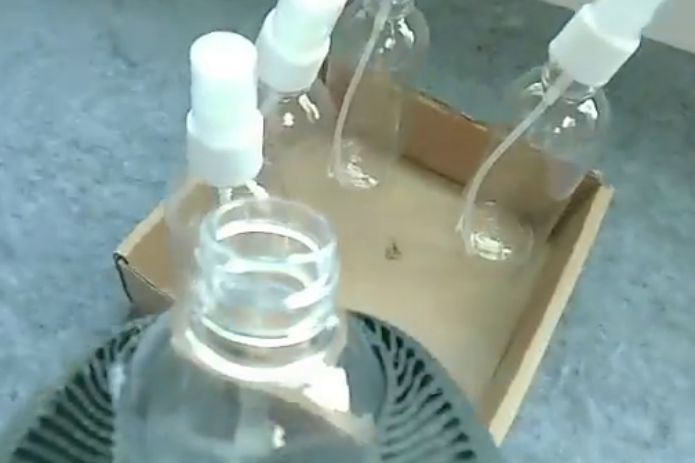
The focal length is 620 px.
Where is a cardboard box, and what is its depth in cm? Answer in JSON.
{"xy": [481, 314], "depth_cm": 27.2}
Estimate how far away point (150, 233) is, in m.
0.246
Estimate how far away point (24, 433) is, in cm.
8.3
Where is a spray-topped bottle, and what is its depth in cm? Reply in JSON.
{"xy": [552, 124], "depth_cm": 22.7}
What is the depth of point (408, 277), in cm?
28.2
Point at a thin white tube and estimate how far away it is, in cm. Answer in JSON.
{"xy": [564, 80], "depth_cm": 21.3}
